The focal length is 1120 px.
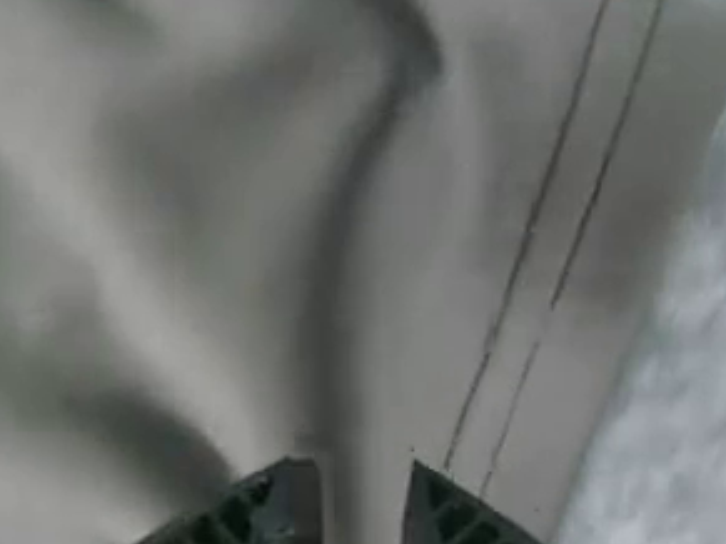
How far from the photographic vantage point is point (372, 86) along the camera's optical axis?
0.504 feet

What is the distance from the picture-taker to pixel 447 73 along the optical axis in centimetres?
15.3

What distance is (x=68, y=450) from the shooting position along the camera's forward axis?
0.170 m

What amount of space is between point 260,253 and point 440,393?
35 millimetres

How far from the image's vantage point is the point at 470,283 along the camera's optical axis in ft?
0.536

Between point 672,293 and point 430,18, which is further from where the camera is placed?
point 672,293

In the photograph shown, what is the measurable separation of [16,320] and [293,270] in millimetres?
42

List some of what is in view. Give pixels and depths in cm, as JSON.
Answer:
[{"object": "shirt", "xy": [78, 213], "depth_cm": 15.7}]

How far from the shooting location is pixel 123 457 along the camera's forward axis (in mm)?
170

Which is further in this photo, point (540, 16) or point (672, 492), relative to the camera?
point (672, 492)

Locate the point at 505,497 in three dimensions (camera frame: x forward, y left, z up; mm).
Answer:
(179, -23, -36)

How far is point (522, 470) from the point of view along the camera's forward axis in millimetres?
178

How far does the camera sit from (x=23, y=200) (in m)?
0.159

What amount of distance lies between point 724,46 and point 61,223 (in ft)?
0.316

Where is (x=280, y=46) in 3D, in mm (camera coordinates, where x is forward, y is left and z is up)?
(151, 11, 30)

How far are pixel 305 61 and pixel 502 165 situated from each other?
0.101 ft

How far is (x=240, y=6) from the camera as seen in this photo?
15.0 centimetres

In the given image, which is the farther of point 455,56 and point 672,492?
point 672,492
